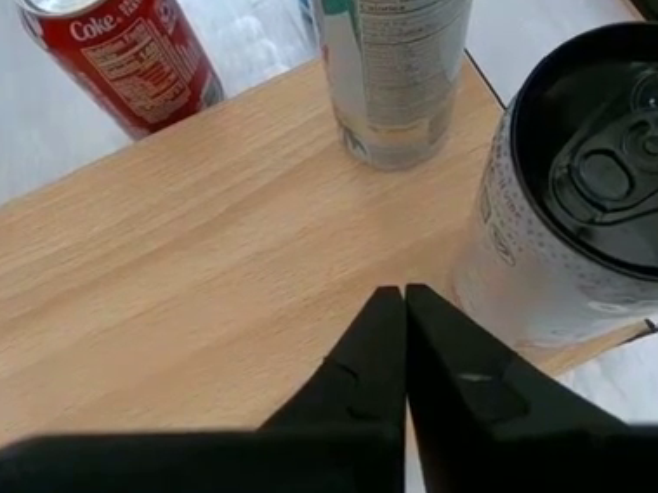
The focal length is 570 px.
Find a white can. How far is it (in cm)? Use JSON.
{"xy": [391, 21], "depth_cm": 18.3}
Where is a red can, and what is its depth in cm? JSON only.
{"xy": [105, 19], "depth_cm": 23.6}
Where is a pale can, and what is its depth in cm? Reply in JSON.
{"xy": [650, 174], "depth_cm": 11.2}
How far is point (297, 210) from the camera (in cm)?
27.6
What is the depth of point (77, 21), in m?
0.234
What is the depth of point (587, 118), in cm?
11.7
